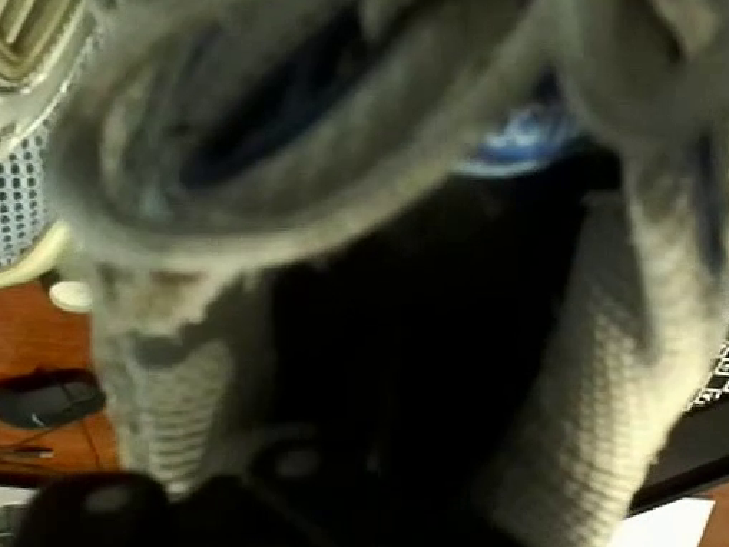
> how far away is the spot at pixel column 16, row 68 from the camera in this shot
Somewhere near 0.237 metres.
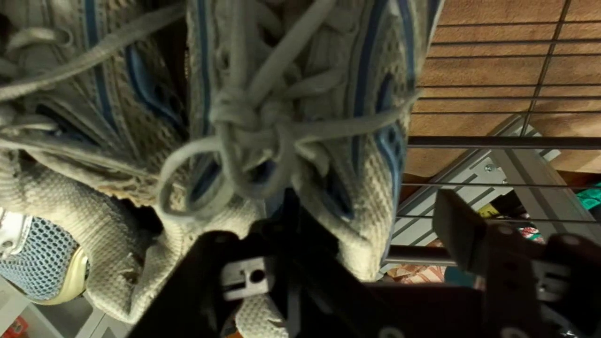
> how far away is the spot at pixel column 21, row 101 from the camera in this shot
Somewhere near 0.112 metres.
